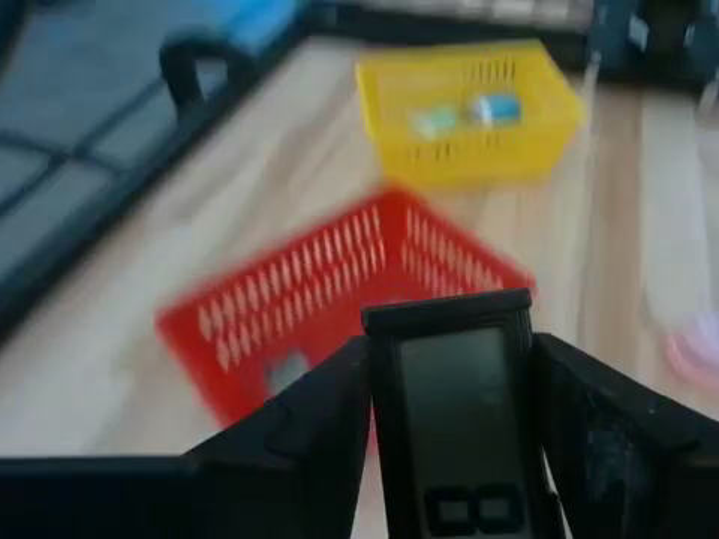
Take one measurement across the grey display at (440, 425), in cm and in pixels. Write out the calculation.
Actual span ≈ 3.0 cm
Edges: (377, 434), (532, 414)
Span in pixels = √((532 − 377)² + (434 − 414)²) = 156 px
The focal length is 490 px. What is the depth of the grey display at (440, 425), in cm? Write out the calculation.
Distance from the camera = focal length × actual span ÷ span in pixels = 490 × 3.0 ÷ 156 = 9.4 cm
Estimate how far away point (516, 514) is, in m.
0.089
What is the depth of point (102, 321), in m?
0.293
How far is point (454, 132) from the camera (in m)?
0.325
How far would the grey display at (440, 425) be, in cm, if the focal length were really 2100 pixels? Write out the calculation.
Distance from the camera = focal length × actual span ÷ span in pixels = 2100 × 3.0 ÷ 156 = 40.4 cm
